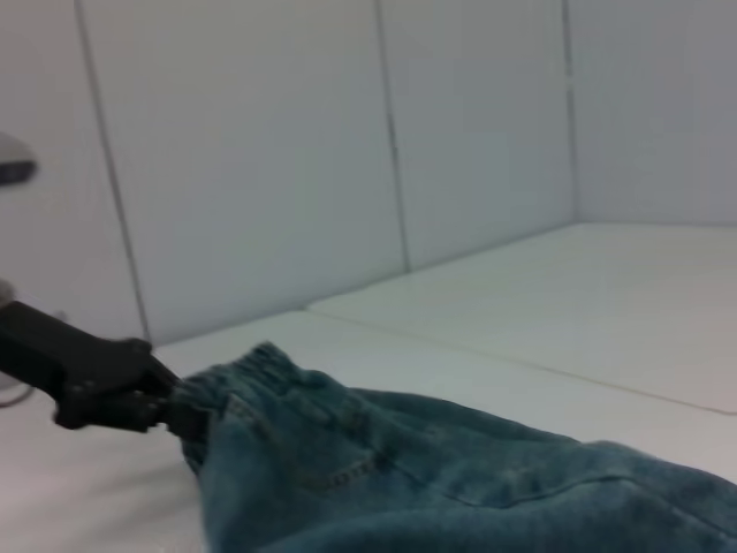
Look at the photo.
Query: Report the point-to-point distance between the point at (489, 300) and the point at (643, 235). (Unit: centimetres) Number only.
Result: 34.0
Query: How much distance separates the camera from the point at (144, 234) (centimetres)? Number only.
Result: 76.8
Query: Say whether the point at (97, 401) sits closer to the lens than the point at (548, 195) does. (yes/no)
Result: Yes.
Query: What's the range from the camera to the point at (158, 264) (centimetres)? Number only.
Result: 78.2
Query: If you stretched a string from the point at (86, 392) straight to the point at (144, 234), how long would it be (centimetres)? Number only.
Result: 37.1
